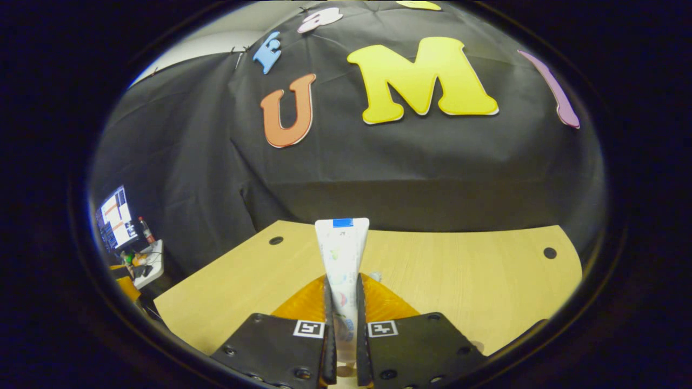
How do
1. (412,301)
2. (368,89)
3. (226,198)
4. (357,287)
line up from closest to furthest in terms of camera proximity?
(357,287) → (412,301) → (368,89) → (226,198)

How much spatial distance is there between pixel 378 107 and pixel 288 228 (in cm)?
53.9

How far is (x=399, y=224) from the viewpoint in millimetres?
478

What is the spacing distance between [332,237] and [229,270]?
0.458 metres

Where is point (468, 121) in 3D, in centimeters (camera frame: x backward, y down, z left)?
(-30.3, -21.5, -29.4)

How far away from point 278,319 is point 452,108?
19.79 inches

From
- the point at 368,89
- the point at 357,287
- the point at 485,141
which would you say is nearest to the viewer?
the point at 357,287

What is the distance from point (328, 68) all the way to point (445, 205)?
2.014ft

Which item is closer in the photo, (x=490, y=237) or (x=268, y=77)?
(x=490, y=237)

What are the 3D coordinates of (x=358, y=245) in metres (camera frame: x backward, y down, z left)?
(-0.132, 0.041, -0.009)

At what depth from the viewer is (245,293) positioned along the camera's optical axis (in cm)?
29.0

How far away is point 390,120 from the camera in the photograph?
414mm

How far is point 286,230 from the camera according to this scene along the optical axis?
58.7 cm

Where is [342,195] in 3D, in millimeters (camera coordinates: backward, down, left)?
(-527, -15, 14)

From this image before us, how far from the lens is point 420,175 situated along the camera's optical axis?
0.408 meters

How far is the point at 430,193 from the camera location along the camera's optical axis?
0.410m

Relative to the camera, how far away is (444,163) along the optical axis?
1.214ft

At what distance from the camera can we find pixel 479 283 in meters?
0.218

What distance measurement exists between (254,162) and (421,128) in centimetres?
69.2

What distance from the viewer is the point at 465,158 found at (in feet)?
1.106

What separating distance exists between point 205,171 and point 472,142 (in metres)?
1.094

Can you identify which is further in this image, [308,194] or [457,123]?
[308,194]

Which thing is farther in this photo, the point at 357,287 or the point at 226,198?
the point at 226,198
